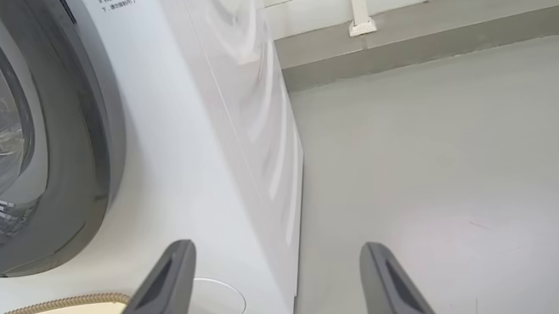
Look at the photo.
- depth diff point (x=274, y=225) - point (x=172, y=210): 85 millimetres
- depth diff point (x=290, y=121) - point (x=60, y=43): 440 millimetres
- depth diff point (x=448, y=33) - point (x=494, y=100): 155 millimetres
- depth reading for point (x=417, y=73): 1004 millimetres
